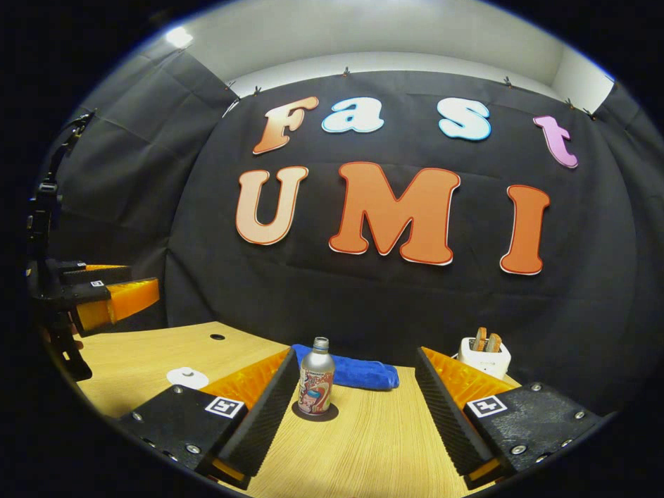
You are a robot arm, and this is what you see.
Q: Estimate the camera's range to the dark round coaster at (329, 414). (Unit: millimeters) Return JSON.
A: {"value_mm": 316}
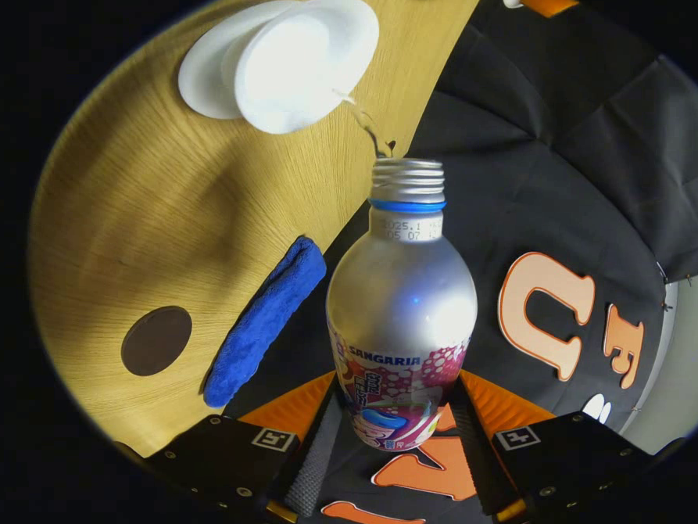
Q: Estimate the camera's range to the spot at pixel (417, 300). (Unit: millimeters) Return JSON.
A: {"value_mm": 76}
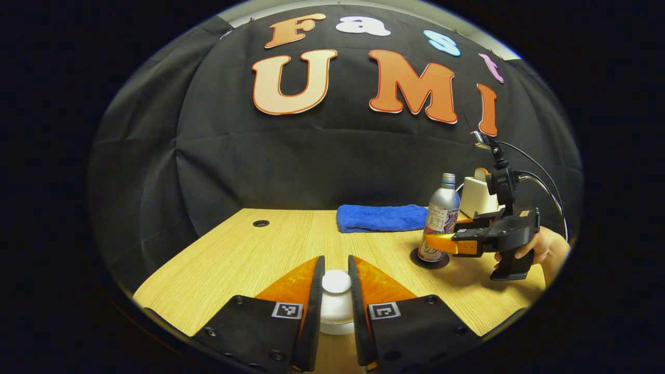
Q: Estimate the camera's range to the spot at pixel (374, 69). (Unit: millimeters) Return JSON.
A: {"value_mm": 412}
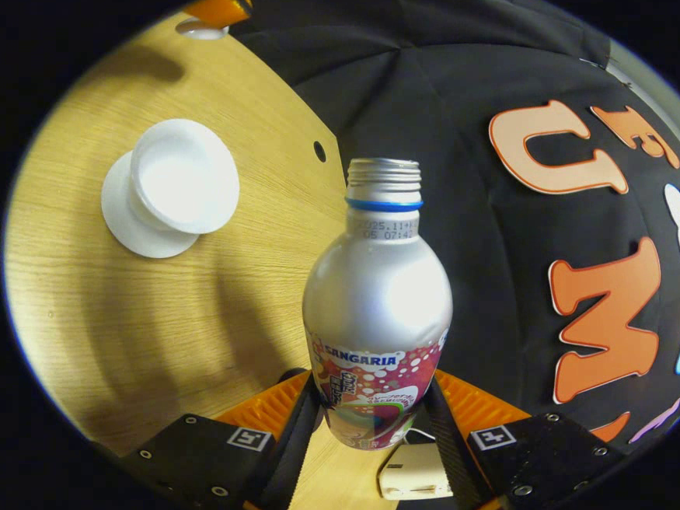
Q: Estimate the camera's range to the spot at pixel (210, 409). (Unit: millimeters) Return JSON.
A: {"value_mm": 151}
